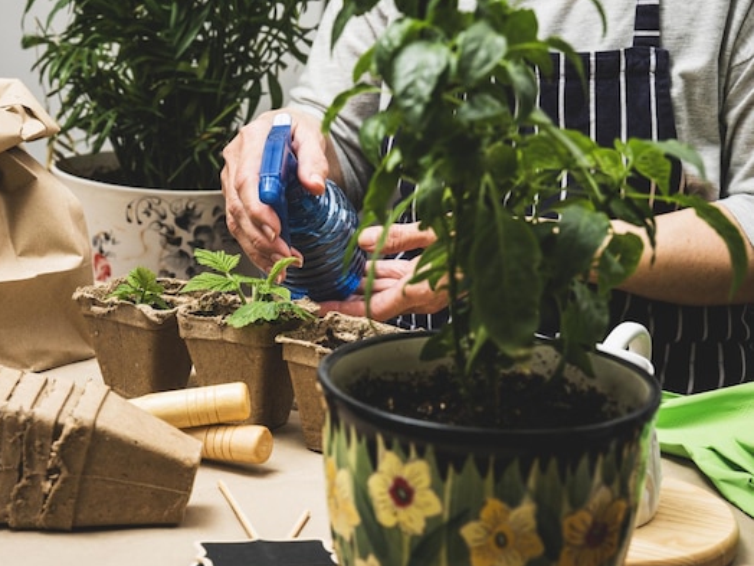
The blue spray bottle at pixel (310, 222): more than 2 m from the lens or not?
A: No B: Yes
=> A
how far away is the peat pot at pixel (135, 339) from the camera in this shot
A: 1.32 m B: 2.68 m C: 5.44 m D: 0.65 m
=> A
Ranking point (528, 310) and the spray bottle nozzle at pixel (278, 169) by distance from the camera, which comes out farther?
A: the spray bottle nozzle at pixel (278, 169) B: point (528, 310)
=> A
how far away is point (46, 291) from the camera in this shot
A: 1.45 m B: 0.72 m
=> A
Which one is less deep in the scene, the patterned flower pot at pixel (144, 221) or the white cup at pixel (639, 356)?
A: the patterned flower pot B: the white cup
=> B
